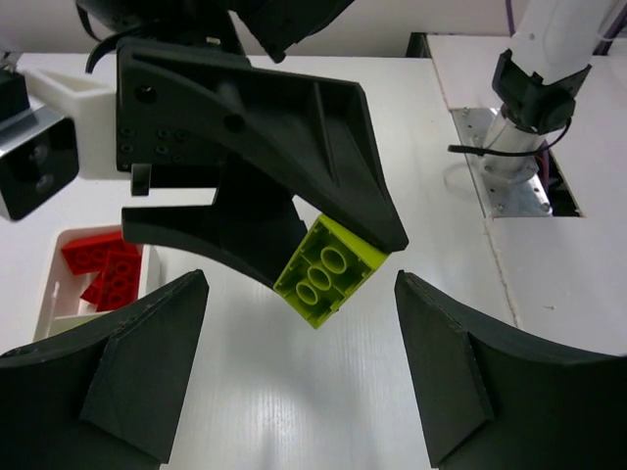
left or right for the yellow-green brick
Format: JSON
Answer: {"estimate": "right"}
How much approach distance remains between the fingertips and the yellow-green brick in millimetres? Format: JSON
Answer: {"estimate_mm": 16}
